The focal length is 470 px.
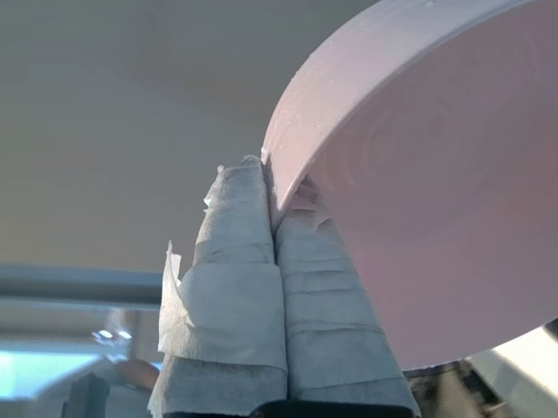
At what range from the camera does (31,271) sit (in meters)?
0.536

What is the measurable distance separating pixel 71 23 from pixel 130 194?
0.636 ft

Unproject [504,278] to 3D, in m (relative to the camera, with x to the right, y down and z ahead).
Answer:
(0.089, 0.028, 0.200)

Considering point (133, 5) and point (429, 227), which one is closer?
point (429, 227)

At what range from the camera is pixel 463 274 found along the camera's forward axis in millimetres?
204

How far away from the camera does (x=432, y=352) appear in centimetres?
19.5

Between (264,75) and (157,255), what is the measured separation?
0.831 feet

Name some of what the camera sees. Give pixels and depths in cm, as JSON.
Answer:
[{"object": "pink dish", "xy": [480, 159], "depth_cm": 19.4}]

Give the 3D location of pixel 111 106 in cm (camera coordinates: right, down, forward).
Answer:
(-17.9, -10.9, 48.2)

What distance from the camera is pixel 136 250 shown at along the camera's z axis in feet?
1.852

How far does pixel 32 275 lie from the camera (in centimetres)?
53.8

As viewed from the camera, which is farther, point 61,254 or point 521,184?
point 61,254

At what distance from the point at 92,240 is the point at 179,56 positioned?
0.240 meters

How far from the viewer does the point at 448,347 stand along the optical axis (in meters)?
0.196

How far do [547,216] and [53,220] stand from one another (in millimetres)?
487

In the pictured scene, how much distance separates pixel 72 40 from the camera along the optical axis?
44.2 centimetres

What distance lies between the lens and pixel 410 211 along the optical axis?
20.1cm
